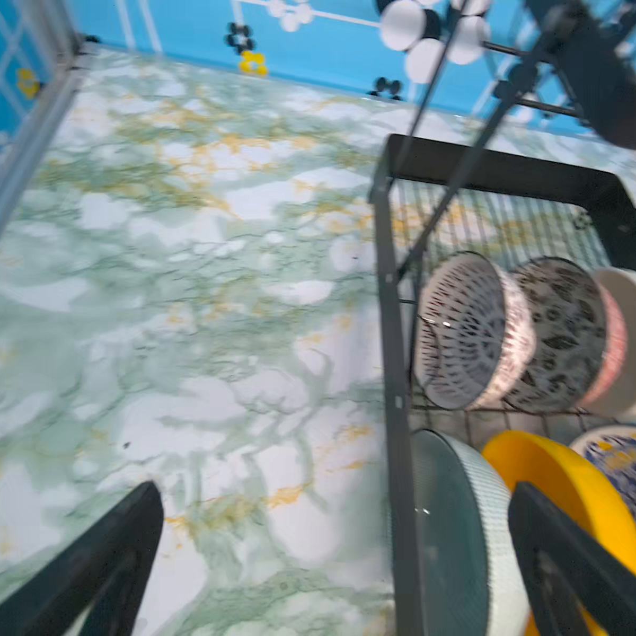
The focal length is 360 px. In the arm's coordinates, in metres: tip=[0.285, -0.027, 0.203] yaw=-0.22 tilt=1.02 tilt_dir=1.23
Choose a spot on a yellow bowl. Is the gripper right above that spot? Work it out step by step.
Yellow bowl: at (574, 484)
Spot straight below the gripper: (277, 518)
Error right in the image ≈ 0.156 m
Error up in the image ≈ 0.013 m
Image right, in the arm's axes = (cos(yaw), sin(yaw)) = (cos(-0.22), sin(-0.22)) = (0.976, -0.218)
Image up, in the arm's axes = (-sin(yaw), cos(yaw)) = (0.218, 0.976)
Move = error right × image right + error up × image up = 0.156 × (0.976, -0.218) + 0.013 × (0.218, 0.976) = (0.155, -0.021) m
New position = tip + move = (0.285, -0.027) + (0.155, -0.021) = (0.440, -0.048) m
Distance to move = √(0.155² + (-0.021)²) = 0.156 m
Lined up (within 0.02 m)? 0.156 ≥ 0.02, so no
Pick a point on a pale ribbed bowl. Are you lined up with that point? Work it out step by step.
Pale ribbed bowl: at (464, 523)
Spot straight below the gripper: (277, 518)
Error right in the image ≈ 0.098 m
Error up in the image ≈ -0.004 m
Image right, in the arm's axes = (cos(yaw), sin(yaw)) = (cos(-0.22), sin(-0.22)) = (0.976, -0.218)
Image up, in the arm's axes = (-sin(yaw), cos(yaw)) = (0.218, 0.976)
Move = error right × image right + error up × image up = 0.098 × (0.976, -0.218) + (-0.004) × (0.218, 0.976) = (0.095, -0.025) m
New position = tip + move = (0.285, -0.027) + (0.095, -0.025) = (0.380, -0.052) m
Distance to move = √(0.095² + (-0.025)²) = 0.098 m
Lined up (within 0.02 m)? 0.098 ≥ 0.02, so no
